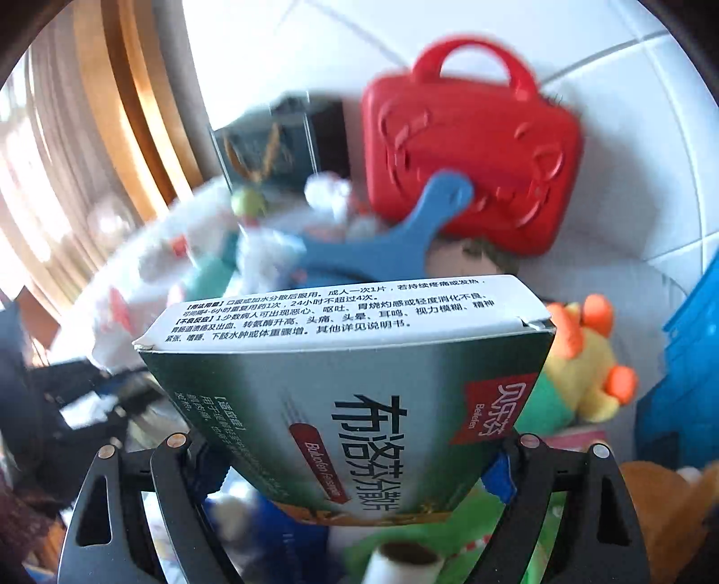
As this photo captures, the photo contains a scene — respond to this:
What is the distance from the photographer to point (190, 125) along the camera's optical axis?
1.877 feet

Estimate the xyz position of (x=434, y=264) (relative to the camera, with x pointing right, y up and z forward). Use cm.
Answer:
(9.7, 5.1, 32.4)

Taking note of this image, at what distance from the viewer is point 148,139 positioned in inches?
20.99

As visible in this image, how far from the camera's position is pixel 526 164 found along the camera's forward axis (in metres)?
0.247

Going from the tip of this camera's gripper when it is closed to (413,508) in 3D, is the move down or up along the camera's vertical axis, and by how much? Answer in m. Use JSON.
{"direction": "down", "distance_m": 0.060}

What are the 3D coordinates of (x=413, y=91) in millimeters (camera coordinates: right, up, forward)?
(69, 252, 247)

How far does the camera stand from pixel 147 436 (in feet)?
0.803

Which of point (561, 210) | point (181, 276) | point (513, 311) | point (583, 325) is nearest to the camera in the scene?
point (513, 311)

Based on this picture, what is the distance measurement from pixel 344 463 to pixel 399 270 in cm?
21.5

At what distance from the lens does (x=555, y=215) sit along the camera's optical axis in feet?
0.901

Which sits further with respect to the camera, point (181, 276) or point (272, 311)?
point (181, 276)

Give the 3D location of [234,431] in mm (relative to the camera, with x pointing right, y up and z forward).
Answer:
(-35, -36, 69)

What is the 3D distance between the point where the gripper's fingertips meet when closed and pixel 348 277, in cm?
14.9

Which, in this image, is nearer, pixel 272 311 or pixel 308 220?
pixel 272 311

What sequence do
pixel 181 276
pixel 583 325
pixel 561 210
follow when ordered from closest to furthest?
pixel 583 325 → pixel 561 210 → pixel 181 276

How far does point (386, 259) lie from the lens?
27.0 centimetres

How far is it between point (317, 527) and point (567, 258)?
1.609ft

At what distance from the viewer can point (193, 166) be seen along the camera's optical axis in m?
0.648

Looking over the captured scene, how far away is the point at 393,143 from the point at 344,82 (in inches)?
9.74

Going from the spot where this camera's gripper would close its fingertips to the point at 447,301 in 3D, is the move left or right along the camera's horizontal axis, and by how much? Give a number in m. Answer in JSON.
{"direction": "right", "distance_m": 0.019}

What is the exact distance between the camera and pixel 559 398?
0.150 metres

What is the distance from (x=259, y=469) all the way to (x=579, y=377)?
216mm

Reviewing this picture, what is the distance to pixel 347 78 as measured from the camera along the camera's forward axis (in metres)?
0.391

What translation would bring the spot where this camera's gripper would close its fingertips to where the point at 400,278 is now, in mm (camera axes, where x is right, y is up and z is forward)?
(44, 64, 136)

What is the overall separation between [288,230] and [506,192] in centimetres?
33.9

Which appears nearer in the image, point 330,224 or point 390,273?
point 390,273

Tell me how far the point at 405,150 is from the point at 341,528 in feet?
1.312
